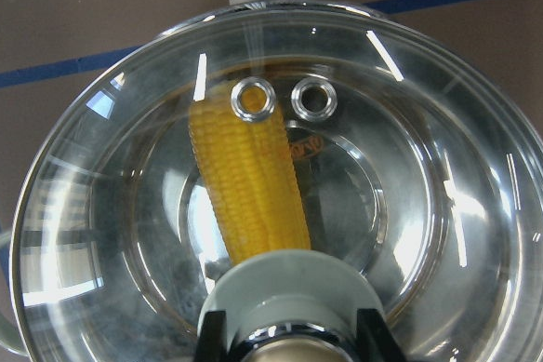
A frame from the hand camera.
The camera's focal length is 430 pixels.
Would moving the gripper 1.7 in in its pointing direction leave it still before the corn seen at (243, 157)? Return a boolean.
true

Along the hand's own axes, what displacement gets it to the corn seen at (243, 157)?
0.8 in left, 2.4 in up, 2.4 in forward

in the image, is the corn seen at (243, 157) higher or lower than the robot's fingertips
higher

